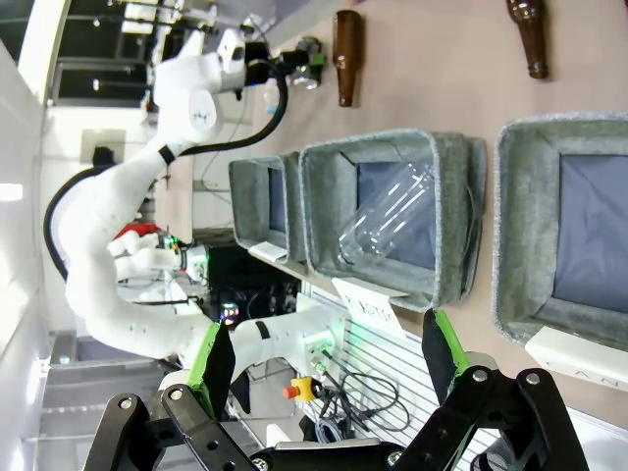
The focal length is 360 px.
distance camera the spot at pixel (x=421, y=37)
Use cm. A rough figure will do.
49 cm.
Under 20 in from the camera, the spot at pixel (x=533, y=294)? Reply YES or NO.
YES.
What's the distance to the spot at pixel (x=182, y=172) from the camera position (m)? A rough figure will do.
1.87 m.
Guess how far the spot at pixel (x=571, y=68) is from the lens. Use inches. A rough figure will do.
12 in.
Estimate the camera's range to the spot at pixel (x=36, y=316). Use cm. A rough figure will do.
356 cm.
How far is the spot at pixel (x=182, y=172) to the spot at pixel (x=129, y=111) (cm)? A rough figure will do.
377 cm.
